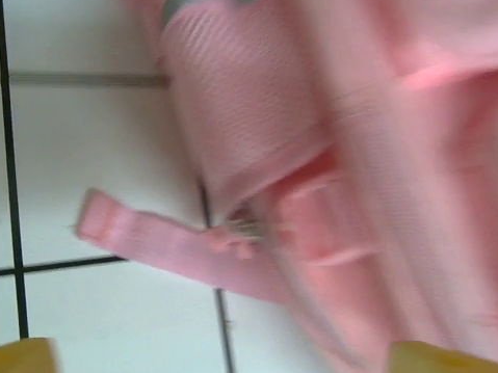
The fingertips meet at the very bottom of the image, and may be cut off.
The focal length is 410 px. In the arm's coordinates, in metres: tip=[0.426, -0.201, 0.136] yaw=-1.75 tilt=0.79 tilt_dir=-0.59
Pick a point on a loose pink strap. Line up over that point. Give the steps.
Loose pink strap: pixel (151, 240)
Where the gripper would land: (127, 336)
Gap right in the picture ≈ 0.010 m
Gap up in the picture ≈ 0.050 m
Picture right, in the arm's axes = (cos(yaw), sin(yaw)) = (cos(-1.75), sin(-1.75)) = (-0.178, -0.984)
Picture up, in the arm's axes = (-sin(yaw), cos(yaw)) = (0.984, -0.178)
Move = gap right * picture right + gap up * picture up = 0.010 * (-0.178, -0.984) + 0.050 * (0.984, -0.178) = (0.047, -0.019) m
Goal = tip + move = (0.426, -0.201) + (0.047, -0.019) = (0.473, -0.220) m
Distance to move = sqrt(0.047^2 + (-0.019)^2) = 0.051 m
Lined up before moving (within 0.02 m)? 0.051 >= 0.02, so no
